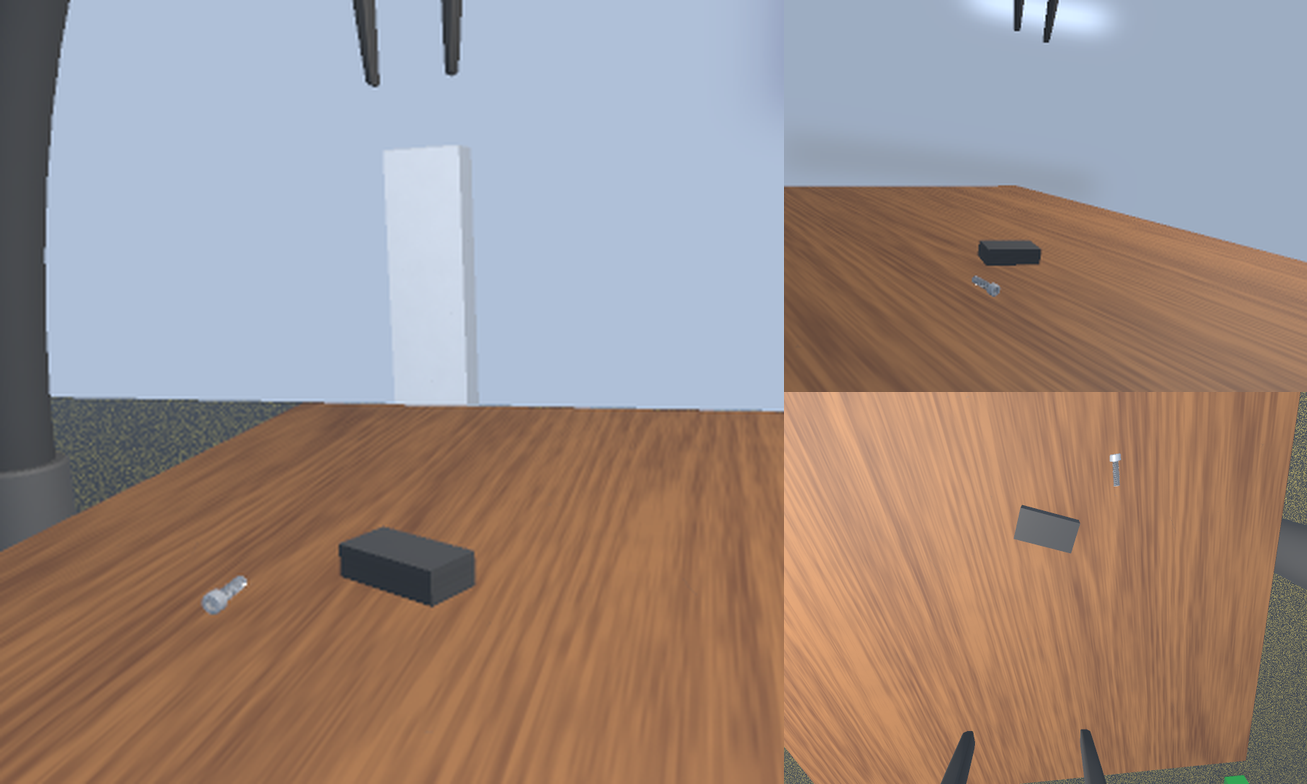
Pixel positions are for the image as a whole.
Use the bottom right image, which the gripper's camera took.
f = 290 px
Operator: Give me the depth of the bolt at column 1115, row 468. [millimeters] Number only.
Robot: 342
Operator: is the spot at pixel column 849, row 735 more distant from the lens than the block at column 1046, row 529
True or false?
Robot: true
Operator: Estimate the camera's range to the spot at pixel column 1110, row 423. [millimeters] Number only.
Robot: 331
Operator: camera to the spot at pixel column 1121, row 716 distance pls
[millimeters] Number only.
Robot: 520
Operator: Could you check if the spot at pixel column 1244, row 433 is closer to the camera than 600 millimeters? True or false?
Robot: true
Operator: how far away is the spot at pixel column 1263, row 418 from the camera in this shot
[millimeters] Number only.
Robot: 327
